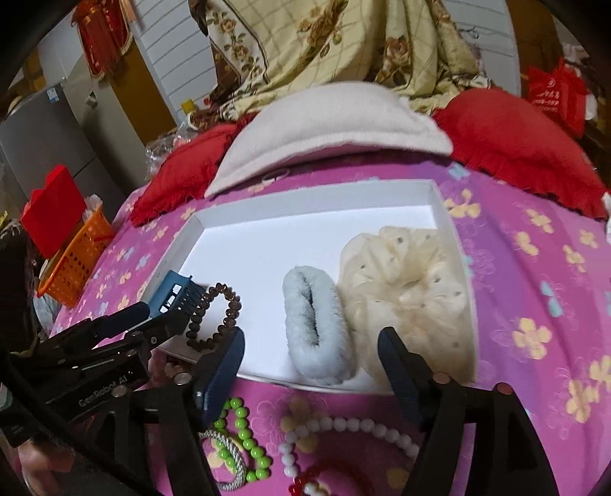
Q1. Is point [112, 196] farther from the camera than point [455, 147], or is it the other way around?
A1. Farther: point [112, 196]

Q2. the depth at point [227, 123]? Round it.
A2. Roughly 27 inches from the viewpoint.

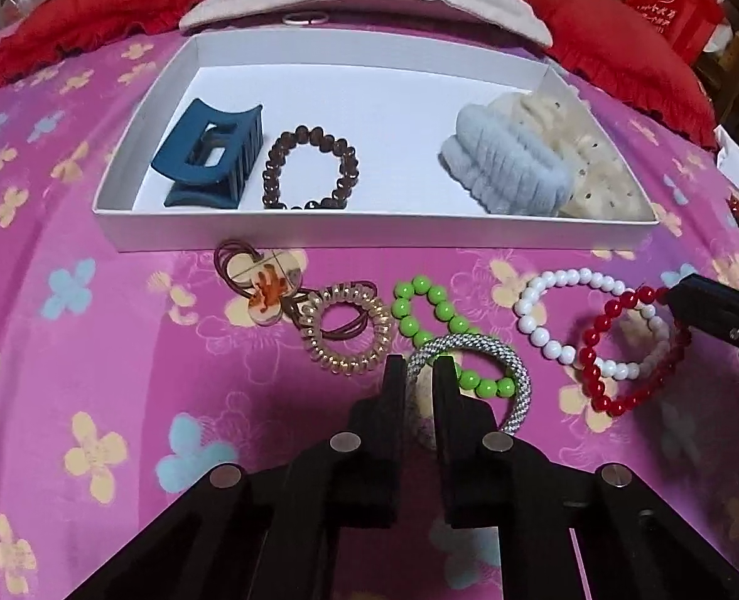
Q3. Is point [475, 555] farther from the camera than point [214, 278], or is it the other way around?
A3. Farther: point [214, 278]

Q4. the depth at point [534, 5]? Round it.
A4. Roughly 16 inches from the viewpoint.

